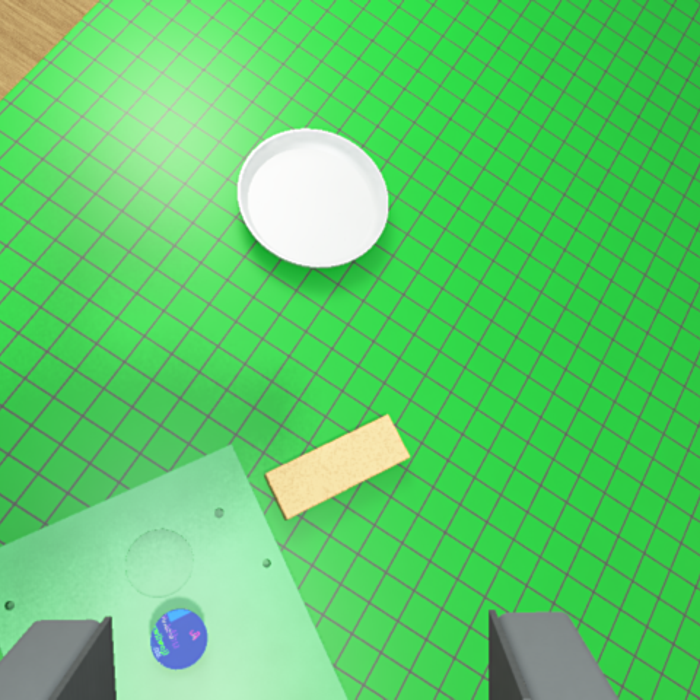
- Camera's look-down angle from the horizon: 69°
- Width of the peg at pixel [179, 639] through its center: 3 centimeters
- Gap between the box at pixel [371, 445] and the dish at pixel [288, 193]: 13 centimeters
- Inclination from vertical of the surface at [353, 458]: 90°
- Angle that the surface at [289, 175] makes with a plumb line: 90°
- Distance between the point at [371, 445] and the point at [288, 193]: 22 centimeters
